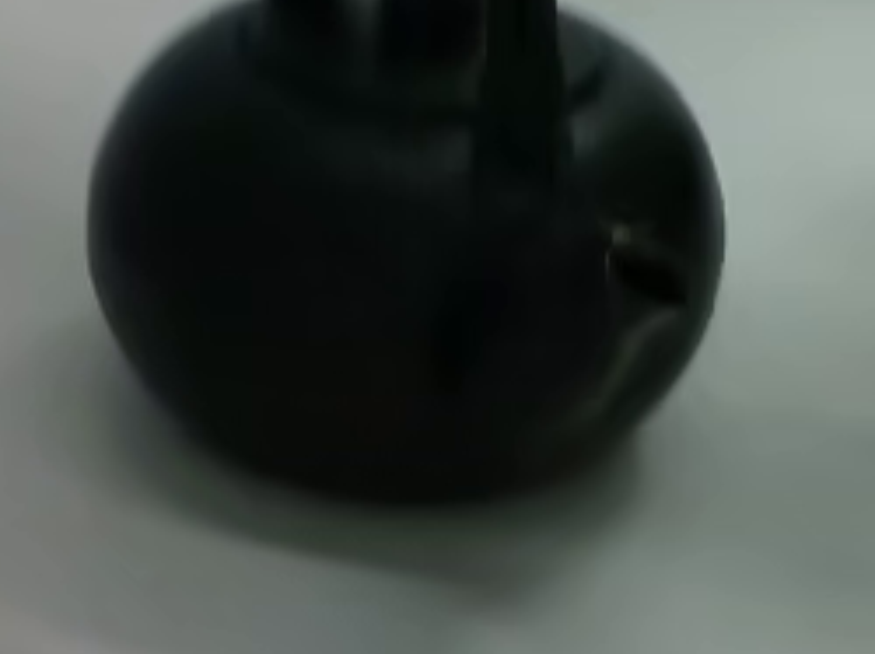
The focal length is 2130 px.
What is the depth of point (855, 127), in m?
0.636
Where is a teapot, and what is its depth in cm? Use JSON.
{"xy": [407, 208], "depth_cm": 38.3}
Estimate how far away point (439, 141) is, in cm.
38.6
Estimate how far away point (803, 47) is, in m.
0.690
